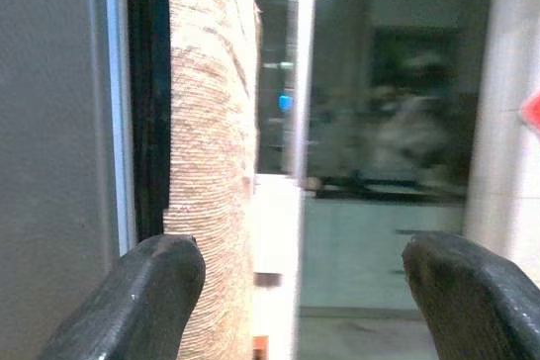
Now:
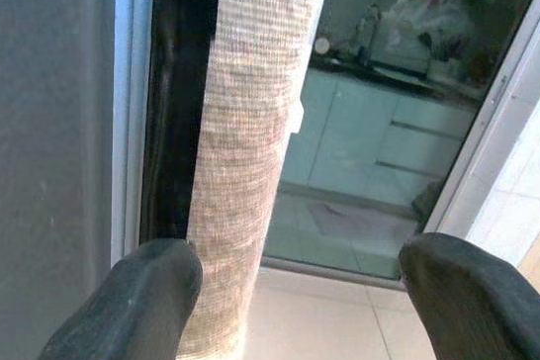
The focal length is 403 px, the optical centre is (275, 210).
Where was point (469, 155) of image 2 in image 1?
hidden
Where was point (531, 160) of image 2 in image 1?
[530, 246]
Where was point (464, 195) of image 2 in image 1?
hidden
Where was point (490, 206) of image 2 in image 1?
hidden
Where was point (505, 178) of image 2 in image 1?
hidden
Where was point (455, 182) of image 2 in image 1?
hidden
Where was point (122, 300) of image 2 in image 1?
on the gripper
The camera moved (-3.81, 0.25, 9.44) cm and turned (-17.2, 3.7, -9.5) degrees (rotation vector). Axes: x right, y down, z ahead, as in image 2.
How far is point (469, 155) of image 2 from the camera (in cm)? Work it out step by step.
Same point in image 1: hidden, so can't triangulate
Depth by eye ≈ 113.2 cm
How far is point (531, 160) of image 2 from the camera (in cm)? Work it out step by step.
Same point in image 1: (530, 246)
Lens distortion: small
With the camera's turn undone = (530, 246) rotated by (17.2, -3.7, 9.5) degrees = (497, 164)
Shift in x = 497 - 531 = -34 px
Pixels from centre = 497 - 275 = 222 px
Depth = (focal length × move right - pixels from centre × move ahead) / shift = (403 × (-3.81) - 222 × 9.44) / (-34) = (-1535.43 - 2095.68) / (-34) = -3631.11 / (-34) = 106.8 cm
